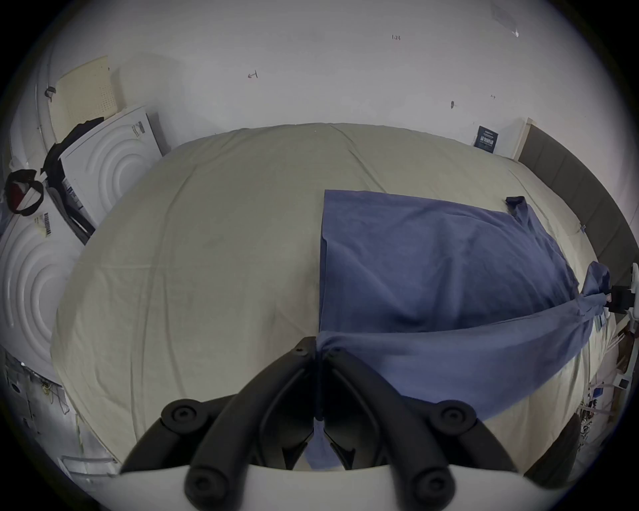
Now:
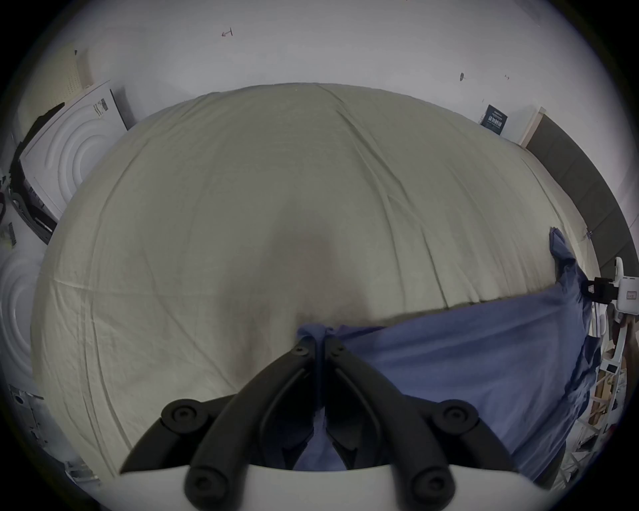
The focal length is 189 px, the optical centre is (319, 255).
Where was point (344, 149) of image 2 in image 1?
[355, 179]
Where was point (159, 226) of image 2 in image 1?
[232, 224]
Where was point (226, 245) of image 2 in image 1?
[287, 234]
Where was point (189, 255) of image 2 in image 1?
[261, 239]
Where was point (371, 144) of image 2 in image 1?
[373, 174]
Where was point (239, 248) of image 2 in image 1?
[296, 235]
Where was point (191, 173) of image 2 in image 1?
[250, 192]
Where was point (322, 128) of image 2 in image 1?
[339, 164]
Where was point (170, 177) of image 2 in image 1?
[232, 194]
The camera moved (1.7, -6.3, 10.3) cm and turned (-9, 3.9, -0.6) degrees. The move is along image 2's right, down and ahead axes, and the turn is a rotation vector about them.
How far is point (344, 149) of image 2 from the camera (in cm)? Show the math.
In image 1: (355, 179)
Lens distortion: too large to triangulate
Depth ≈ 21.9 cm
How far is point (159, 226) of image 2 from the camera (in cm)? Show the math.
In image 1: (232, 224)
Lens distortion: too large to triangulate
Depth ≈ 15.6 cm
